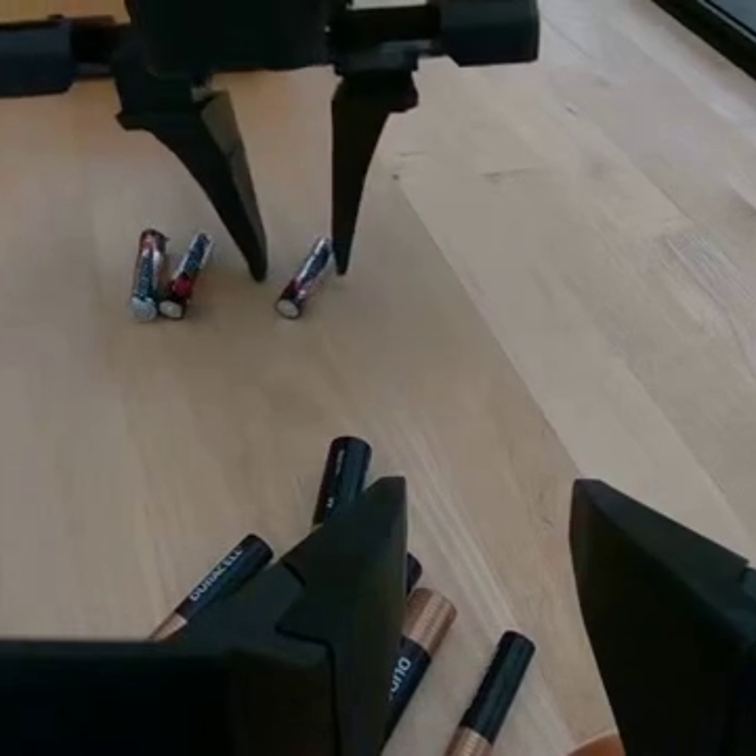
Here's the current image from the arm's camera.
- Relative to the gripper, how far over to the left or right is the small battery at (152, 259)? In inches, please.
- 4.6 in left.
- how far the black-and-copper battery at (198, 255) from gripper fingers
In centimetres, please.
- 20.2 cm.
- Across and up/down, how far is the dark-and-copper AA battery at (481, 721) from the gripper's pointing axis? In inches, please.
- 0.1 in right and 3.4 in down.
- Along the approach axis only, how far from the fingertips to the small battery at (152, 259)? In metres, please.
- 0.167 m.
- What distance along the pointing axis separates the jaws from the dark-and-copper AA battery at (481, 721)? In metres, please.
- 0.039 m.
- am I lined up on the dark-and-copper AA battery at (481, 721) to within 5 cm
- No.
